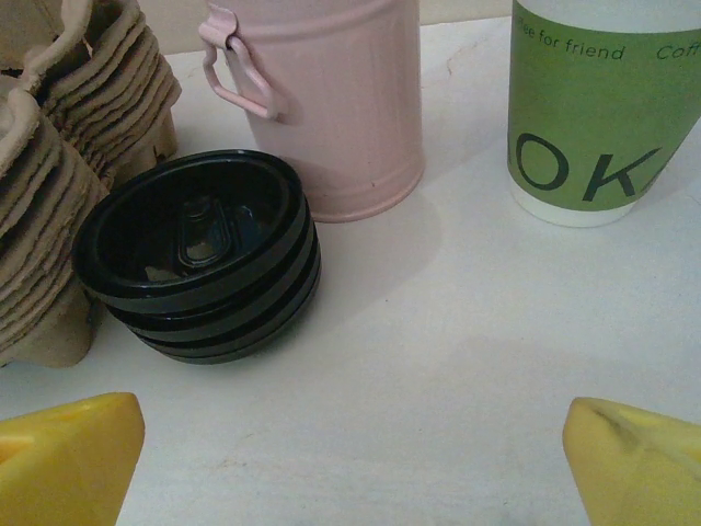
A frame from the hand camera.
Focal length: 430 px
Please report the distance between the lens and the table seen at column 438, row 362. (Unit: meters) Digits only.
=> 0.175
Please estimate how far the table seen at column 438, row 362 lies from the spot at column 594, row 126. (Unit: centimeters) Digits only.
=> 10.9
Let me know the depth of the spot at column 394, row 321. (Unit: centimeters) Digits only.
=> 18.9
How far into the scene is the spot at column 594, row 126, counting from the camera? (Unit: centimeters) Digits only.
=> 16.3
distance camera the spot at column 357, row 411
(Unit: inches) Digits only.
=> 6.6
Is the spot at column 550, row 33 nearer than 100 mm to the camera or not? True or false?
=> false
